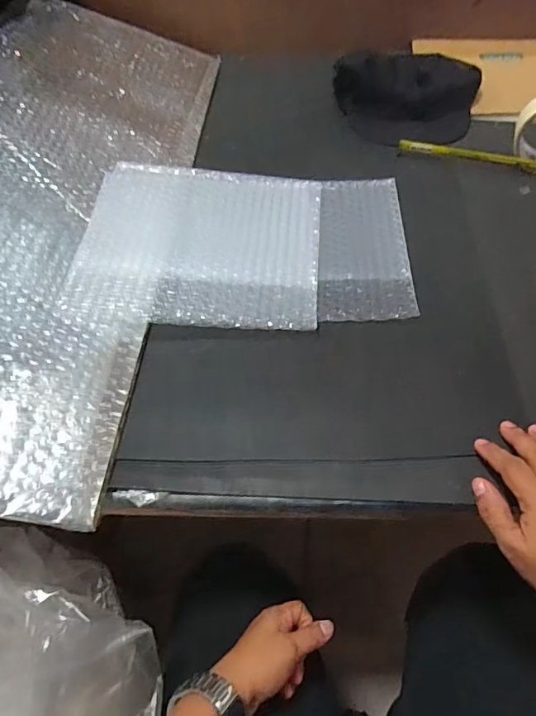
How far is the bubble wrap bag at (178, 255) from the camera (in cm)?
54.2
